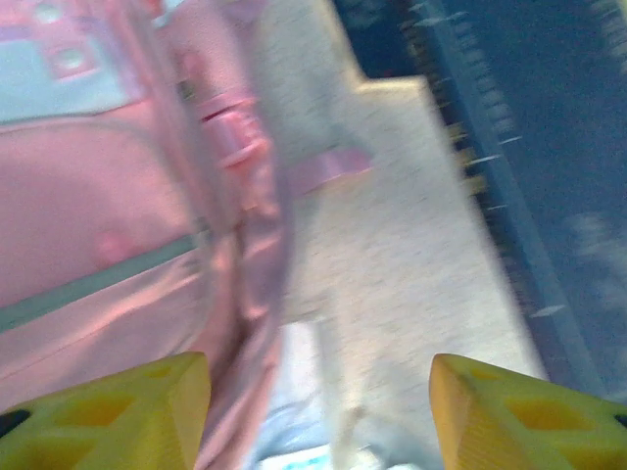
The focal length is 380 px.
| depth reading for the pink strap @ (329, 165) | 34.0cm. |
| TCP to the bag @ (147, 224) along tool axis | 10.9cm. |
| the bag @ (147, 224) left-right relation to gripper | Left. |
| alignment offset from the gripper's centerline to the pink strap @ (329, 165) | Right: 0.8cm; down: 2.7cm. |
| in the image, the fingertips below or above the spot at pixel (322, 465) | Above. |
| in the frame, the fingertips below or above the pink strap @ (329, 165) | Below. |
